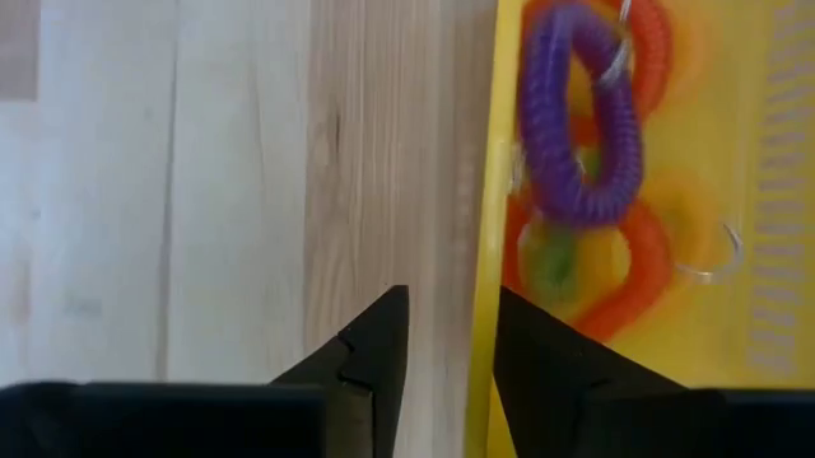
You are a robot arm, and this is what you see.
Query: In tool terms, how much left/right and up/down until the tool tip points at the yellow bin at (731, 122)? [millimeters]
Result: That's 104 mm right and 41 mm up.
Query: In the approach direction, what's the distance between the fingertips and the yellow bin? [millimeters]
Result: Something like 55 mm.
